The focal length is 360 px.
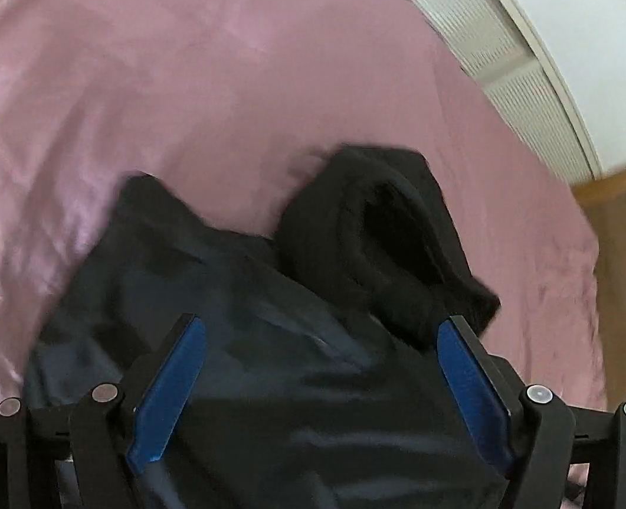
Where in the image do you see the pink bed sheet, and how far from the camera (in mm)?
(20,87), 196 mm

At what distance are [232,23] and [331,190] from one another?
10.46 inches

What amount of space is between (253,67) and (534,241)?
2.793 ft

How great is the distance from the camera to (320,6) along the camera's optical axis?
510 mm

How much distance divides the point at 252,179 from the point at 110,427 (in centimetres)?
31.1

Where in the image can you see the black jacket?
(292, 353)

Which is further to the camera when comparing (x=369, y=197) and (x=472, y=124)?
(x=472, y=124)

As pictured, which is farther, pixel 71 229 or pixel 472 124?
pixel 472 124

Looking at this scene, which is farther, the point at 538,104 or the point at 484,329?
the point at 538,104

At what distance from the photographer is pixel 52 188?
215 mm

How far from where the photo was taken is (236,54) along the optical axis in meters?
0.37

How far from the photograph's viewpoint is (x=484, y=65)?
1.08 metres

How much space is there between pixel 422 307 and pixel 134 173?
0.31 m

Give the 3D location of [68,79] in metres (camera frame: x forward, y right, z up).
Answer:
(0.228, -0.209, 0.142)

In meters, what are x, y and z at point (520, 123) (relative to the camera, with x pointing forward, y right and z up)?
(1.227, 0.844, 0.516)

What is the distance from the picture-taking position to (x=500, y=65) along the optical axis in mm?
1057

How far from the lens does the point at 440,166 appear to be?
625 millimetres

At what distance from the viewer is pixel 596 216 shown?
4.079 ft

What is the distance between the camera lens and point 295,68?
0.43 metres
